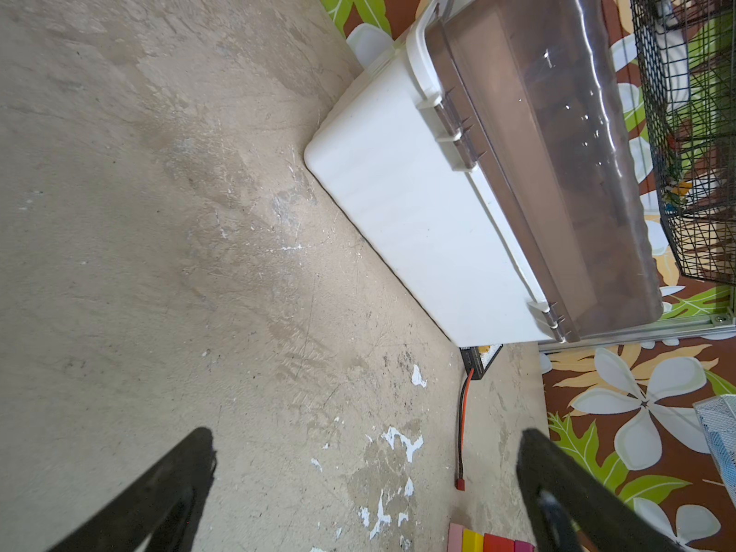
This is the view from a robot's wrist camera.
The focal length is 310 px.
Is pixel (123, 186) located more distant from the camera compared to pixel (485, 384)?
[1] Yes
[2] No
2
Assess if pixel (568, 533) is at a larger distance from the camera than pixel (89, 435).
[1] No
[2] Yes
1
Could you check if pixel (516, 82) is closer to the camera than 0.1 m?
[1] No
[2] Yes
1
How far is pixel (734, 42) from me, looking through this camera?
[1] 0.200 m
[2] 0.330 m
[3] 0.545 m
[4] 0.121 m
2
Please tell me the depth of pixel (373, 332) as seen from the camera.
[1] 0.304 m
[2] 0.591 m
1
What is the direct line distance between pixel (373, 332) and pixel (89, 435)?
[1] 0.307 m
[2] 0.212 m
2
